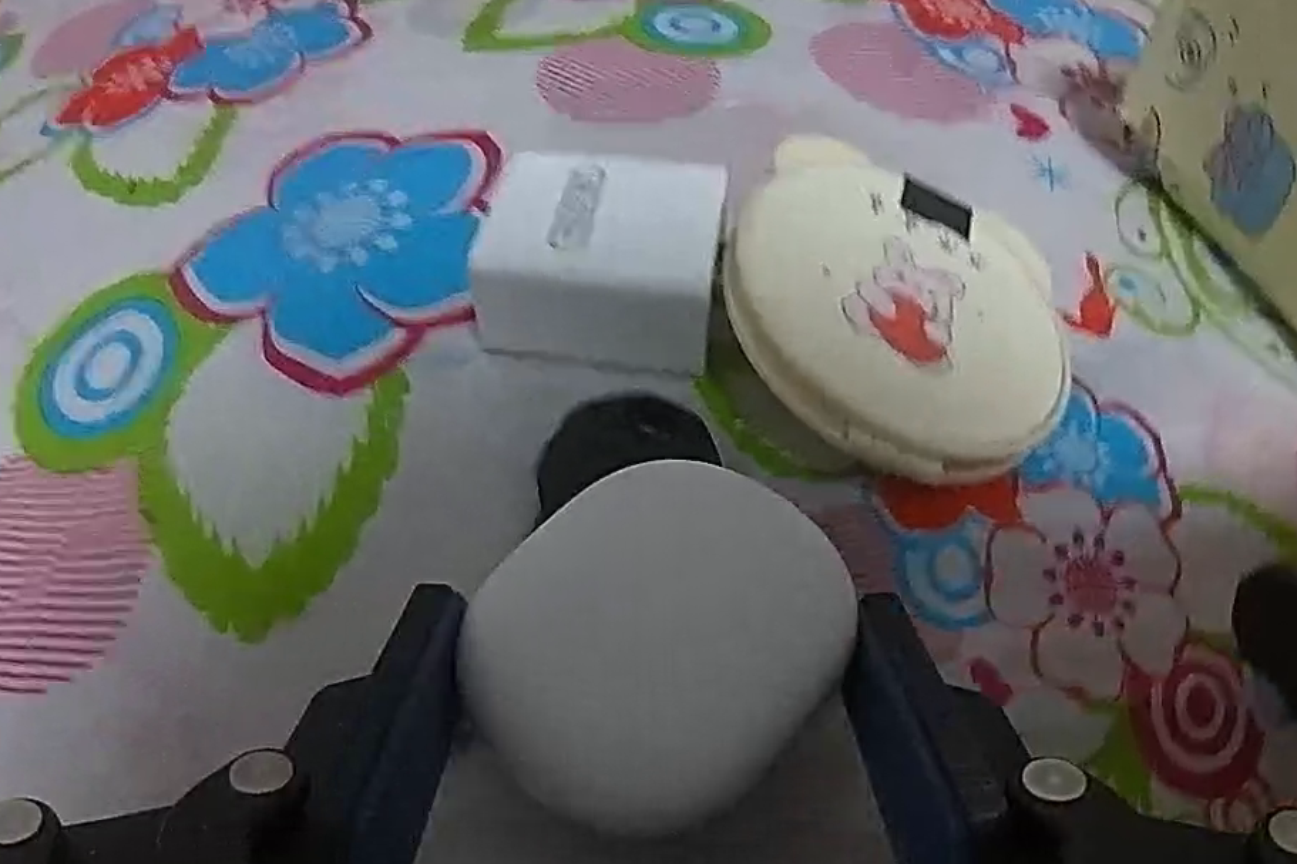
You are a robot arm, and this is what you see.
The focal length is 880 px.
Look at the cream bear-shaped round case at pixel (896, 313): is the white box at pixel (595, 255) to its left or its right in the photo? Left
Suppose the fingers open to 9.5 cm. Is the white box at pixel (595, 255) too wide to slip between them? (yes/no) No
